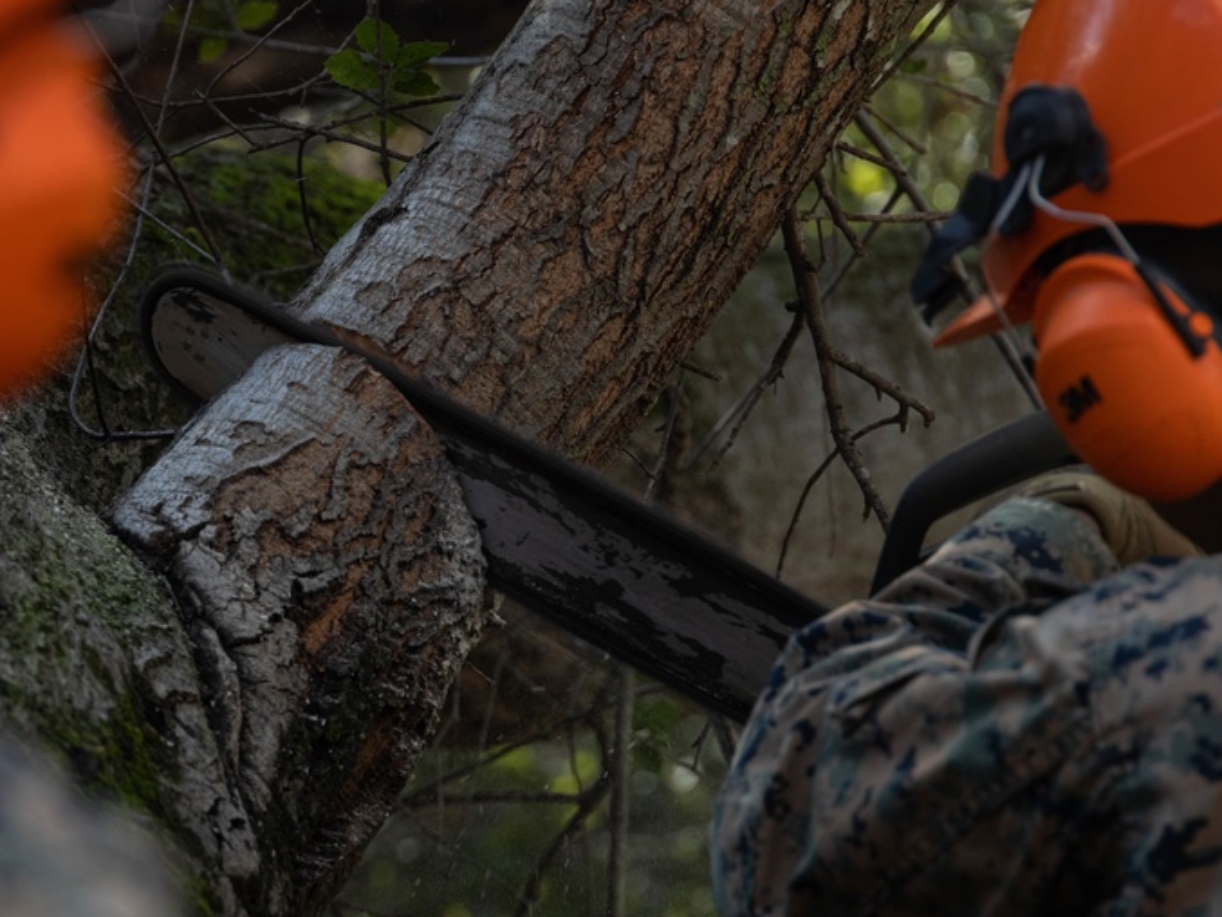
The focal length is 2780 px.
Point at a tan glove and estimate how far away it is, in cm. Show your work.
Location: (1114, 515)
Opposite edges: (1035, 477), (1199, 556)
Size in pixels = √((1199 - 1035)² + (556 - 477)²) = 182 px
True size ≈ 8.0 cm
Distance = focal length · true size / size in pixels = 2780 · 8.0 / 182 = 122.2 cm
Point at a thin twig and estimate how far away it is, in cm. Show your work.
Location: (829, 365)
Opposite edges: (786, 213), (883, 524)
Size in pixels = √((883 - 786)² + (524 - 213)²) = 326 px
True size ≈ 20.1 cm
Distance = focal length · true size / size in pixels = 2780 · 20.1 / 326 = 171.4 cm
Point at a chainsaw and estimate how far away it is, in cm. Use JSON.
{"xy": [681, 636], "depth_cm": 140.0}
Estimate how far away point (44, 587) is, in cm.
127.3
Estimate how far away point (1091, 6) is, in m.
1.146
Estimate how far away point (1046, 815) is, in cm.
108.1
